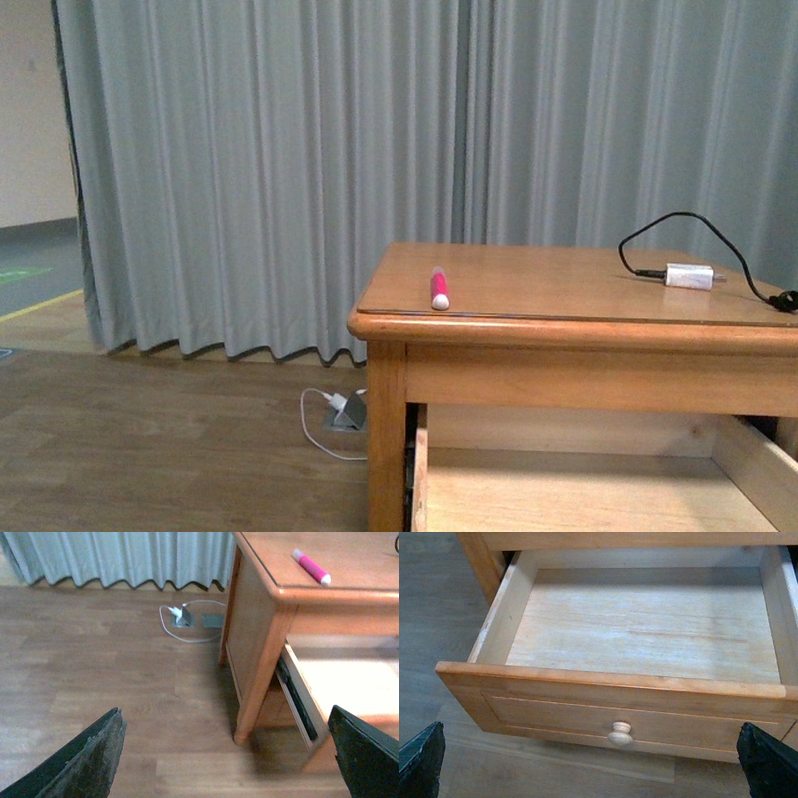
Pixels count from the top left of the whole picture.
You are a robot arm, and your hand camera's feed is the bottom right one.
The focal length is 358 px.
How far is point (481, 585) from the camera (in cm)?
52.0
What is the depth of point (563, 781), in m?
0.668
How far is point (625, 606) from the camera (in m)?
0.503
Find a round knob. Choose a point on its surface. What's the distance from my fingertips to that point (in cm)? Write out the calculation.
Where the fingertips would meet: pixel (582, 731), depth ≈ 10.0 cm
Round knob: pixel (620, 735), depth ≈ 34.8 cm
Forward = object depth - fingertip depth = 34.8 - 10.0 = 24.8 cm
Right of the fingertips ≈ 5.6 cm
Down from the fingertips ≈ 6.0 cm
Distance = √(forward² + right² + down²) = √(24.8² + 5.6² + 6.0²) = 26.1 cm
